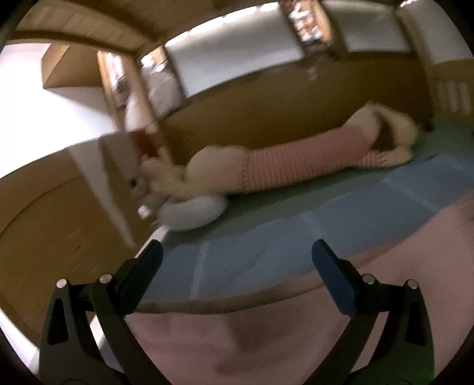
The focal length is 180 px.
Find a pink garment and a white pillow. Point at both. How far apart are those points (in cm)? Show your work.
Pink garment: pixel (326, 152), depth ≈ 59.5 cm
White pillow: pixel (181, 215), depth ≈ 61.6 cm
Offset in the image plane ≈ 56.2 cm
Depth offset = 61.6 - 59.5 = 2.1 cm
Total distance = sqrt(offset in the image plane^2 + depth offset^2) = sqrt(56.2^2 + 2.1^2) = 56.2 cm
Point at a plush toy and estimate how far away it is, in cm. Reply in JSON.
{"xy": [231, 169], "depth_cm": 66.1}
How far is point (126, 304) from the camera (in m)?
0.060
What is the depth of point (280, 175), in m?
0.633
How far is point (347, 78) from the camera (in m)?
0.724
